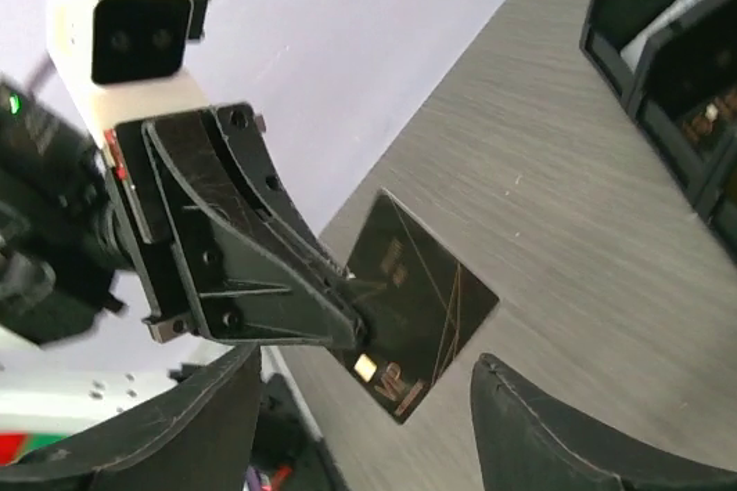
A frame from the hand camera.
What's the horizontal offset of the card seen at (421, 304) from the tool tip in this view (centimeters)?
right: 2.0 cm
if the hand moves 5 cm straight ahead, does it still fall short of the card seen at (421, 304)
no
